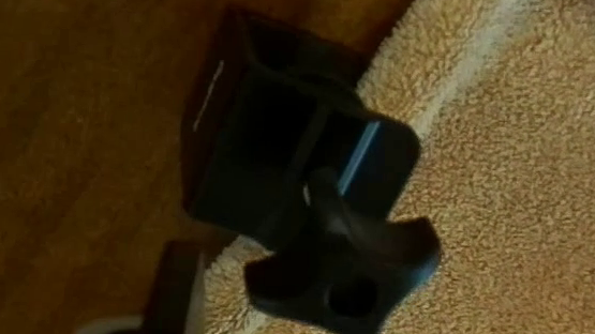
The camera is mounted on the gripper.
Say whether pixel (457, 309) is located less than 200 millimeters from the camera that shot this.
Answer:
no
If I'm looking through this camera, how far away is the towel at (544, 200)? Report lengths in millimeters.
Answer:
303 millimeters
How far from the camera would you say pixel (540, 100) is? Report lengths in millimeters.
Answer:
284 millimeters
